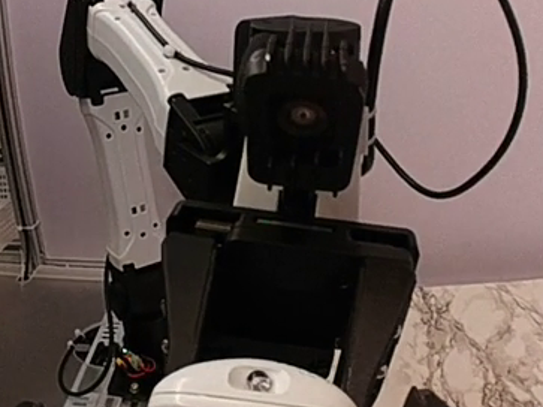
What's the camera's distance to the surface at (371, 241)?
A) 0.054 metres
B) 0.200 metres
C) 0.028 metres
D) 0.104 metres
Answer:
B) 0.200 metres
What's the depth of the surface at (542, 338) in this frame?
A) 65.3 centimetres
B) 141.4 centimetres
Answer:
A) 65.3 centimetres
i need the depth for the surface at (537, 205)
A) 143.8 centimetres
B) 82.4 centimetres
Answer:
B) 82.4 centimetres
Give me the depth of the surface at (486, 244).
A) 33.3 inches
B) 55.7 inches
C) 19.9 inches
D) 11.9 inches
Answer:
A) 33.3 inches
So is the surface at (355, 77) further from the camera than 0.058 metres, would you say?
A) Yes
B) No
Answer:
A) Yes
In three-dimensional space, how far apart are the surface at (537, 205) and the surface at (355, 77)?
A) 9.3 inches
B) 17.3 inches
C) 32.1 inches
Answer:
C) 32.1 inches
